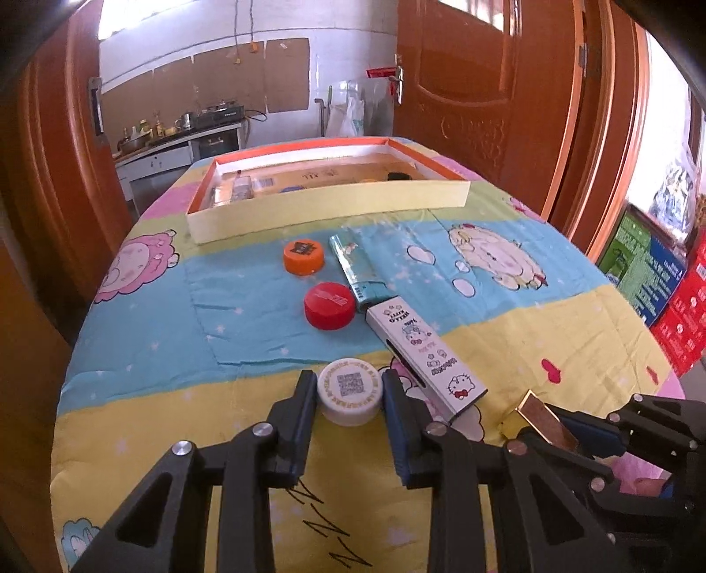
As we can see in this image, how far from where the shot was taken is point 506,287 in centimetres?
18.6

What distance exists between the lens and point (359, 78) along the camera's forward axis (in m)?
1.598

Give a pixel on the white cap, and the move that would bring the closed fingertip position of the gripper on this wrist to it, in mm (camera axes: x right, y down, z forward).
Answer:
(350, 390), offset (0, 1, -18)

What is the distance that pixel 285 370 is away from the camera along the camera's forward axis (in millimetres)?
134

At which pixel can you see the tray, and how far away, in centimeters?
(336, 205), 23.9 centimeters

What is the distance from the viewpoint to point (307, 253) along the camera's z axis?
187 mm

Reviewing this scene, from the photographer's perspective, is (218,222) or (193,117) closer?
(218,222)

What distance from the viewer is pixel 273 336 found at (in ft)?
0.490

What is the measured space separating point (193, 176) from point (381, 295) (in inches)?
17.76

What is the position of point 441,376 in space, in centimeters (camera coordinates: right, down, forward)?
(4.4, 3.3, 12.3)

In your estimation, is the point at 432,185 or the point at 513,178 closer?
the point at 432,185

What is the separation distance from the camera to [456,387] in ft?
0.391

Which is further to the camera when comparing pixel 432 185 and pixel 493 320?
pixel 432 185

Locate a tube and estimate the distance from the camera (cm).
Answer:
(355, 271), 18.0 cm

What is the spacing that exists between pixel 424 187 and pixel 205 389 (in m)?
0.260

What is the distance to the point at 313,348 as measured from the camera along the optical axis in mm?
145

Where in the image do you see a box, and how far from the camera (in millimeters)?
[426, 355], 132 millimeters

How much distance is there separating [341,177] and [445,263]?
0.620 feet

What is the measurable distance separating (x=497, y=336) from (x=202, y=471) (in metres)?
0.168

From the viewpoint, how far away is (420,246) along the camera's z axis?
0.217m

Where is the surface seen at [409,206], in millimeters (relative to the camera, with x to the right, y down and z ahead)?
(62, -106, 265)
